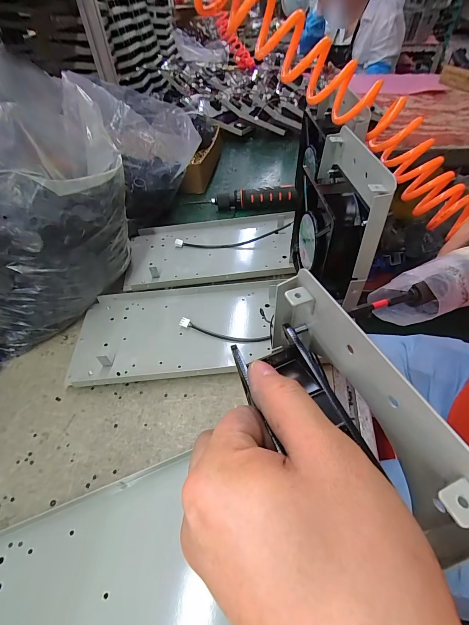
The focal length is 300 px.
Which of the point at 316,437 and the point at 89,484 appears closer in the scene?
the point at 316,437

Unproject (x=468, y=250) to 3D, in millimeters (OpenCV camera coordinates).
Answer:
(171, -45, 223)

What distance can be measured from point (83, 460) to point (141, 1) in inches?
61.35

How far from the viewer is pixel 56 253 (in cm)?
37.9

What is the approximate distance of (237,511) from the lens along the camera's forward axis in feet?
0.314

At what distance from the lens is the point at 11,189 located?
33.3 centimetres

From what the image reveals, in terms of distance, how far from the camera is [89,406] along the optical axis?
0.381m

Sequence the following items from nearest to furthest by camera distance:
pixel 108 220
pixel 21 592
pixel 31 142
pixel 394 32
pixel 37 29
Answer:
pixel 21 592 → pixel 31 142 → pixel 108 220 → pixel 37 29 → pixel 394 32

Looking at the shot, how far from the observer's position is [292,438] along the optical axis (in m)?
0.120

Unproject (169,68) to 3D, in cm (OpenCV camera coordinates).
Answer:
(-22.8, -86.2, 107.4)

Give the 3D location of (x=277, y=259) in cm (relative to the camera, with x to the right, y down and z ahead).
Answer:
(7.6, -9.4, 53.5)

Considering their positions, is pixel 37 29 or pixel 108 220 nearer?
pixel 108 220

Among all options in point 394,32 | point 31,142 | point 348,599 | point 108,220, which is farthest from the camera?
point 394,32

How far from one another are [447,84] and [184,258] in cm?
139.6

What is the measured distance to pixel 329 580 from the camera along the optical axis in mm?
81

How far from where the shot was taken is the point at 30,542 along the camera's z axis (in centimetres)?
27.9

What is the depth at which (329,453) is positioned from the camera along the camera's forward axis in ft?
0.352

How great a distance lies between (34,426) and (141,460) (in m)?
0.145

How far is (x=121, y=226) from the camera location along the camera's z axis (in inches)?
17.61

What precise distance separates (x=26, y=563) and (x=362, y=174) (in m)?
0.461

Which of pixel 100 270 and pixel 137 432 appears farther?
pixel 100 270

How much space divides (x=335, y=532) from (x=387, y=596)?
1.7 centimetres

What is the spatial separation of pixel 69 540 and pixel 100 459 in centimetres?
7.4
